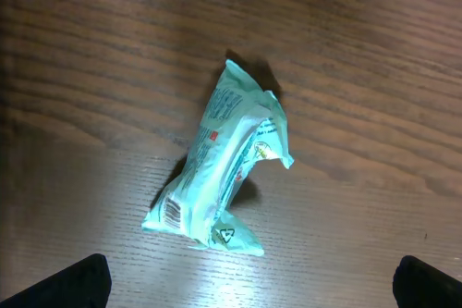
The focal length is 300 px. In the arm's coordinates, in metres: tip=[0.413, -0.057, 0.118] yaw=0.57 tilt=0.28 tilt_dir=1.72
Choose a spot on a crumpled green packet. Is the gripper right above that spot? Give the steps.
Crumpled green packet: at (224, 162)
Where the gripper would land: (232, 197)
Offset right in the image ≈ -0.004 m
Offset up in the image ≈ 0.020 m
Image right, in the arm's axes = (cos(yaw), sin(yaw)) = (cos(0.57), sin(0.57)) = (0.842, 0.540)
Image up, in the arm's axes = (-sin(yaw), cos(yaw)) = (-0.540, 0.842)
Move = offset right × image right + offset up × image up = -0.004 × (0.842, 0.540) + 0.020 × (-0.540, 0.842) = (-0.014, 0.015) m
Target = tip + move = (0.413, -0.057) + (-0.014, 0.015) = (0.399, -0.042) m
Length of the move = √((-0.014)² + 0.015²) = 0.021 m
Lined up (within 0.02 m)? 0.021 ≥ 0.02, so no
